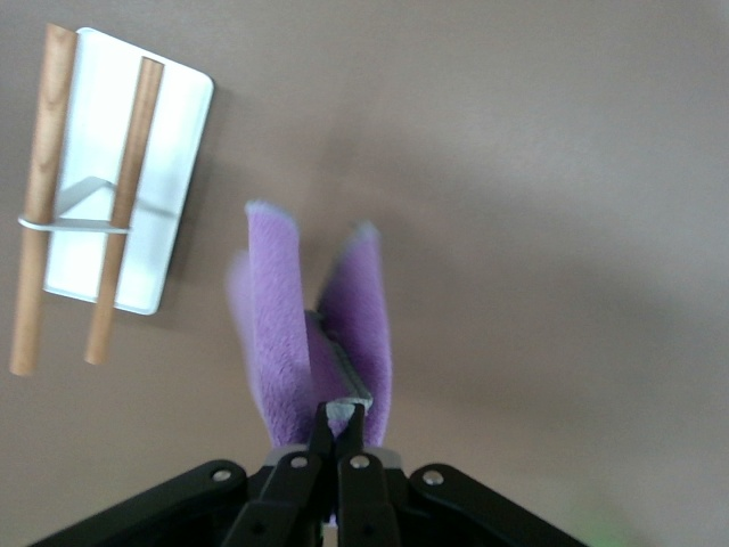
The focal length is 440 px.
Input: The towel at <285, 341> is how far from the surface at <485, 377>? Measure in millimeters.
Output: 450
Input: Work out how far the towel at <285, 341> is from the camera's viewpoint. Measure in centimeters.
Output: 17.0
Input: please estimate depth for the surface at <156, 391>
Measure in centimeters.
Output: 49.1
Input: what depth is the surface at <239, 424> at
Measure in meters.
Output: 0.528
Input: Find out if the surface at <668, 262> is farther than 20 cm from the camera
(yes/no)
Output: yes
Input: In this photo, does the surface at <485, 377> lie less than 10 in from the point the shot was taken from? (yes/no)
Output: no
